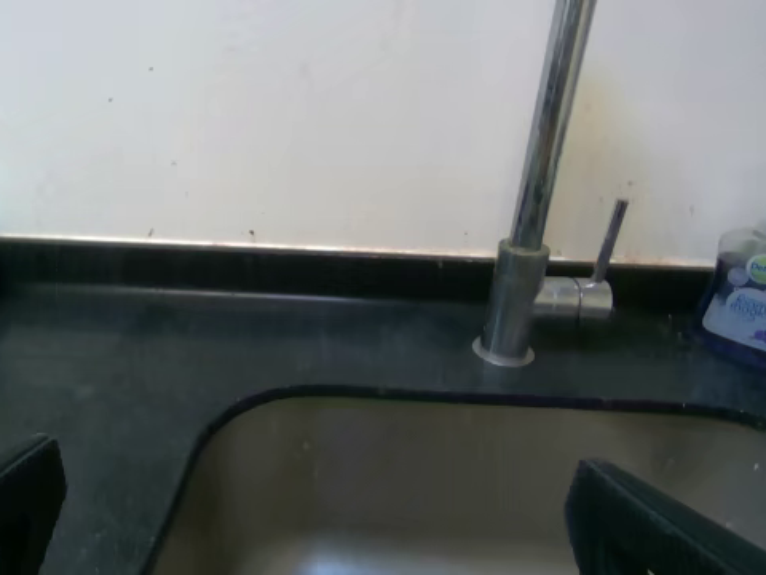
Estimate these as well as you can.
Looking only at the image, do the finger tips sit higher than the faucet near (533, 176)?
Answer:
no
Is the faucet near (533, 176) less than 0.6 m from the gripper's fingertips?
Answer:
yes
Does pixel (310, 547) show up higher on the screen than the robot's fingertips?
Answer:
no
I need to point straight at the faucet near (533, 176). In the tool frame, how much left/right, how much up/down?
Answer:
right: 0.150 m / down: 0.027 m
